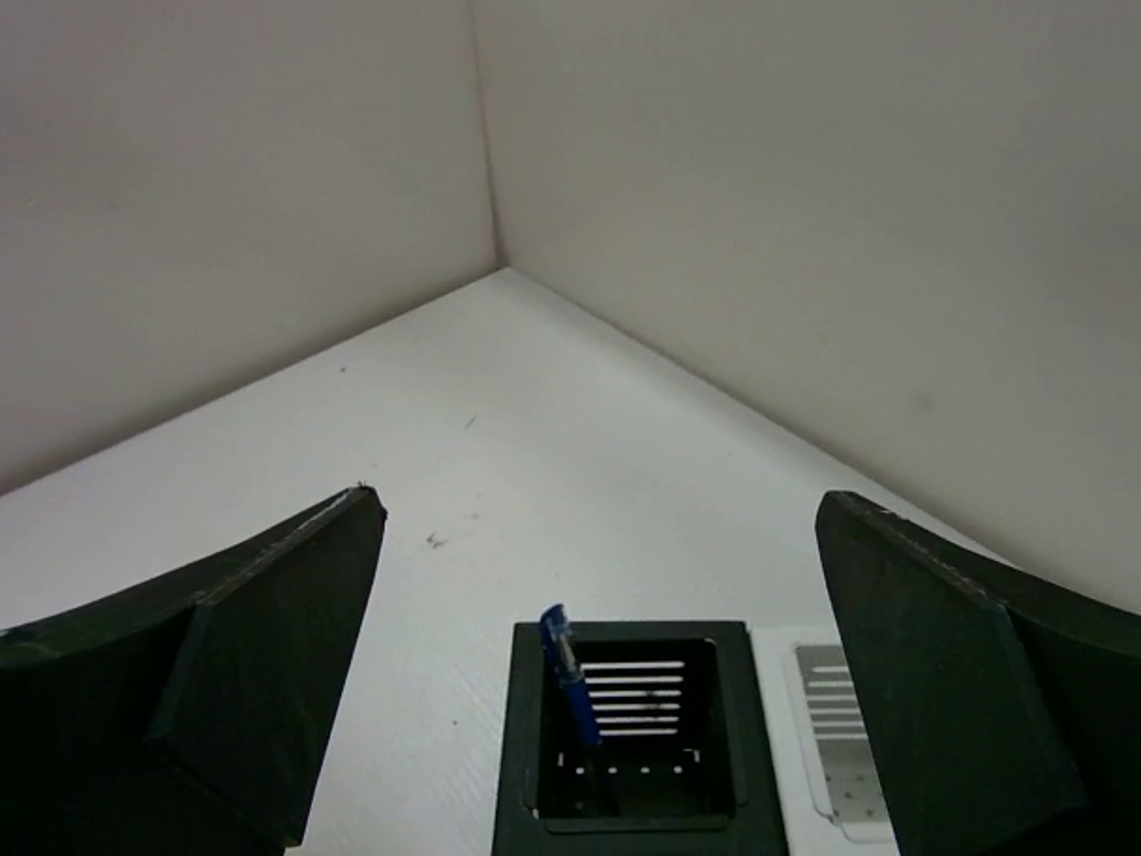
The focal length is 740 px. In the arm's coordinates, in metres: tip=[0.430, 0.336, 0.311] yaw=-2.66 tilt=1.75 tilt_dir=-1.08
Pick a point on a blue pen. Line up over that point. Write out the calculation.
Blue pen: at (552, 626)
Where the gripper would land: below the picture
Gap right in the picture ≈ -0.021 m
Gap up in the picture ≈ 0.089 m
Picture right, in the arm's axes = (cos(yaw), sin(yaw)) = (cos(-2.66), sin(-2.66)) = (-0.886, -0.463)
Picture up, in the arm's axes = (-sin(yaw), cos(yaw)) = (0.463, -0.886)
Move = gap right * picture right + gap up * picture up = -0.021 * (-0.886, -0.463) + 0.089 * (0.463, -0.886) = (0.060, -0.069) m
Target = tip + move = (0.430, 0.336) + (0.060, -0.069) = (0.490, 0.267) m
Distance to move = sqrt(0.060^2 + (-0.069)^2) = 0.091 m
Lined up before moving (within 0.02 m)? 0.091 >= 0.02, so no
